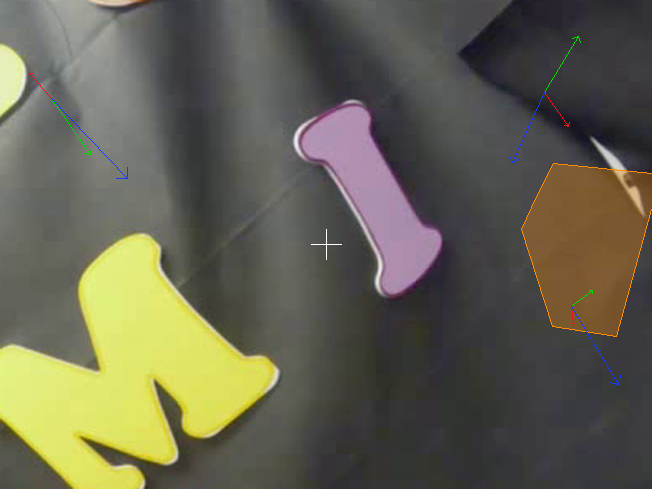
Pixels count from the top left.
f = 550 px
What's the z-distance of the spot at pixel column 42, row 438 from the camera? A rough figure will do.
57 centimeters.
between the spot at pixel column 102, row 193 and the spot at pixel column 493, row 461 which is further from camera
The spot at pixel column 493, row 461.
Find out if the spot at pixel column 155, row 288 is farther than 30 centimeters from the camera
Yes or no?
Yes.
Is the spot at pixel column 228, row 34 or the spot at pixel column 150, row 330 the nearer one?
The spot at pixel column 150, row 330.
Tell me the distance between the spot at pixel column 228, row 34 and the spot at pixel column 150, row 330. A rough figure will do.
52 centimeters.
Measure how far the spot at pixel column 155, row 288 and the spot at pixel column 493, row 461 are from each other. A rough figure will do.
63 centimeters.
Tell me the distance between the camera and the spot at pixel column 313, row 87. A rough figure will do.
78 centimeters.
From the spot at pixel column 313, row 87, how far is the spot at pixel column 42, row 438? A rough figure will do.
68 centimeters.
